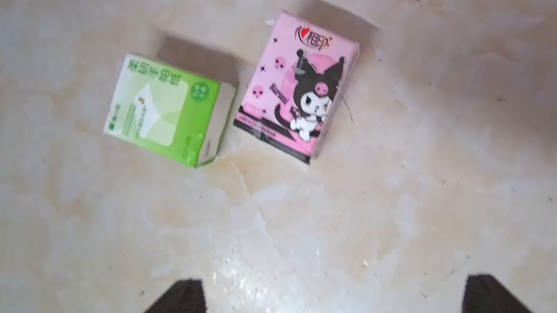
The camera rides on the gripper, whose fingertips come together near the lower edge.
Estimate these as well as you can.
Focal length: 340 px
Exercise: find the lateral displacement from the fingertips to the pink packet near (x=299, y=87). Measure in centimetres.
For the pink packet near (x=299, y=87): 1.8 centimetres left.

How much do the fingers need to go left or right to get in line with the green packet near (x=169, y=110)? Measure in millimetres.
102 millimetres left or so.

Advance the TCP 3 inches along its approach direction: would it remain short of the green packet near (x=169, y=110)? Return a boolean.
true

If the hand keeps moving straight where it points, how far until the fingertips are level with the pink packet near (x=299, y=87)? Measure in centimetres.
Close to 11.9 centimetres.

